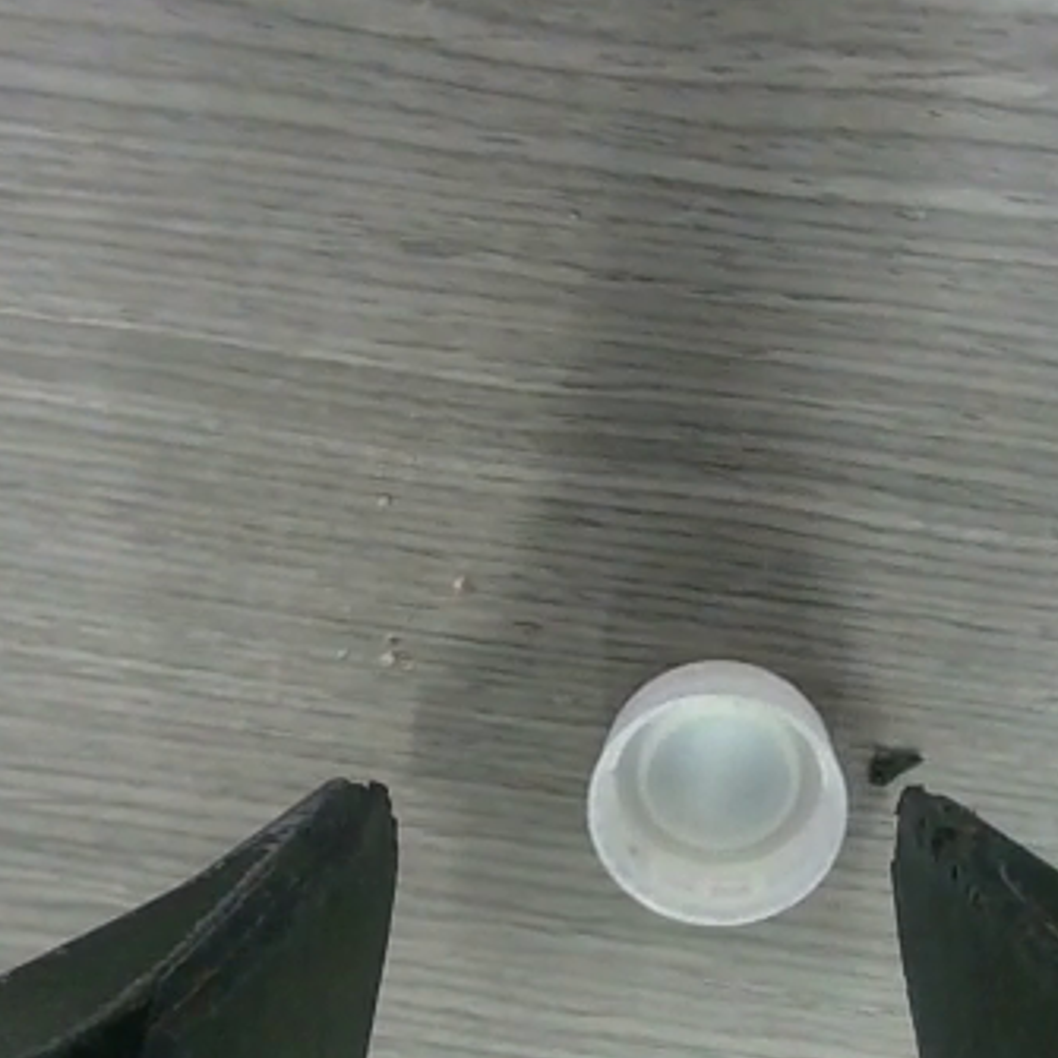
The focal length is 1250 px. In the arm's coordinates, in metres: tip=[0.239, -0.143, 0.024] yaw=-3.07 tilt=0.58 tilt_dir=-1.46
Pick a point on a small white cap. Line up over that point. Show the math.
Small white cap: pixel (718, 797)
Spot straight below the gripper: (644, 789)
Offset right in the picture ≈ 0.009 m
Offset up in the picture ≈ -0.001 m
Picture right, in the arm's axes = (cos(yaw), sin(yaw)) = (cos(-3.07), sin(-3.07)) = (-0.997, -0.072)
Picture up, in the arm's axes = (-sin(yaw), cos(yaw)) = (0.072, -0.997)
Move = offset right × picture right + offset up × picture up = 0.009 × (-0.997, -0.072) + (-0.001) × (0.072, -0.997) = (-0.009, 0.000) m
New position = tip + move = (0.239, -0.143) + (-0.009, 0.000) = (0.230, -0.143) m
Distance to move = √((-0.009)² + 0.000²) = 0.009 m
Lined up already (within 0.02 m)? 0.009 < 0.02, so yes
